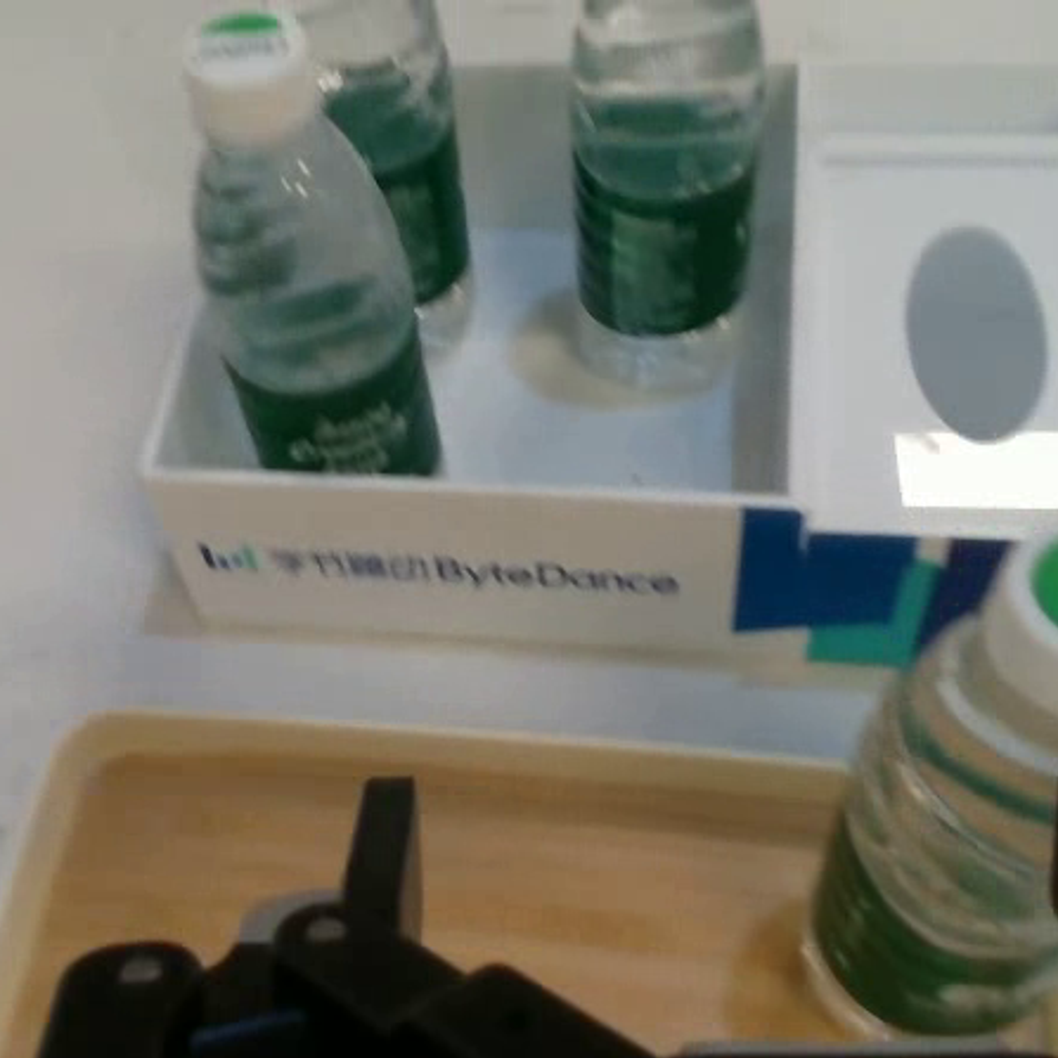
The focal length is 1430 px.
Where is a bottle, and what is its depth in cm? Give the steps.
Location: (301, 254)
Edges: (202, 269), (397, 230)
Size in the image = sqrt((397 - 202)^2 + (269 - 230)^2) = 199 px
Real size: about 5.4 cm
Distance = focal length * real size / size in the image = 1430 * 5.4 / 199 = 38.8 cm
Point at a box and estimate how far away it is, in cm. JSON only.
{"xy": [775, 521], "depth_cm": 39.8}
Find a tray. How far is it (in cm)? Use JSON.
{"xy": [637, 876], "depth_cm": 41.8}
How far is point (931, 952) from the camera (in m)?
0.311
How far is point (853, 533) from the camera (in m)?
0.394
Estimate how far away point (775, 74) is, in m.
0.500
